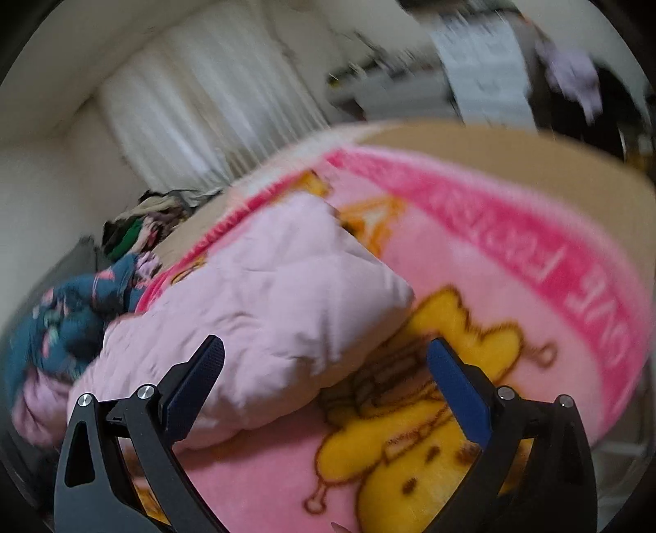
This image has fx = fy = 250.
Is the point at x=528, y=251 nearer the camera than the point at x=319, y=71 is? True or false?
true

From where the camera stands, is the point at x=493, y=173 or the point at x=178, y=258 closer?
the point at x=493, y=173

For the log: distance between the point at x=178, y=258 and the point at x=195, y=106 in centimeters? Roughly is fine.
215 cm

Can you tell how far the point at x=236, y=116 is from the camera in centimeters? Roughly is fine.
224 cm

